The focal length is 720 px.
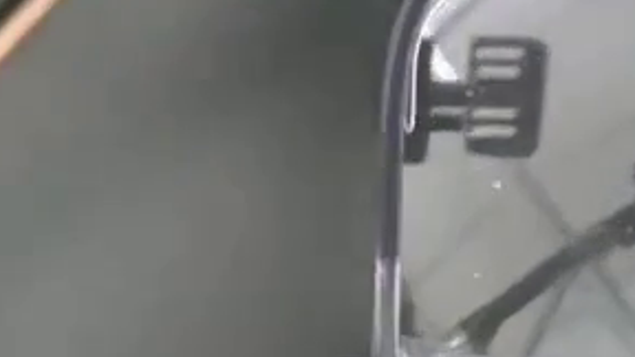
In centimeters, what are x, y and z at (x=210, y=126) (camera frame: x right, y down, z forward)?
(-2.8, -1.3, 18.8)

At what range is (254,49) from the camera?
18.2 cm

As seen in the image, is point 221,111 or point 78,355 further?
point 78,355

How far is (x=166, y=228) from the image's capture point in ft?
0.65

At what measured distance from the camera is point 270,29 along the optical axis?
0.18 meters

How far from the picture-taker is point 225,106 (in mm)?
187

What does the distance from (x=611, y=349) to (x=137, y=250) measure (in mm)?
127

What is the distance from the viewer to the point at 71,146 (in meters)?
0.19

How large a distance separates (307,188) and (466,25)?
0.06 metres

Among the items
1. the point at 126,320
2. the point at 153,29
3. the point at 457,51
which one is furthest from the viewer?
the point at 126,320

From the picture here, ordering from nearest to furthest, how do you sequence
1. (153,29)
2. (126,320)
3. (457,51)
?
(457,51) < (153,29) < (126,320)

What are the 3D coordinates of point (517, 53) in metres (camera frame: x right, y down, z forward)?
(0.042, -0.026, 0.154)

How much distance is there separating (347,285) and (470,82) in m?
0.07

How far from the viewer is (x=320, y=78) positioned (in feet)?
0.60

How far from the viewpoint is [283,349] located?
8.08 inches

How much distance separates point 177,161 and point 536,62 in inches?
3.67

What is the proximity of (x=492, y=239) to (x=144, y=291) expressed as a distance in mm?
100

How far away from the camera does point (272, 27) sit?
0.593 feet

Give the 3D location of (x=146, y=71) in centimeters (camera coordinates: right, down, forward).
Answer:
(-4.3, -2.6, 18.5)

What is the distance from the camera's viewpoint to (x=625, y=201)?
0.16 m

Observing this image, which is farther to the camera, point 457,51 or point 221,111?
point 221,111

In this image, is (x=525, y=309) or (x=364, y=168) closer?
(x=525, y=309)

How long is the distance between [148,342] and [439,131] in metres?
0.11
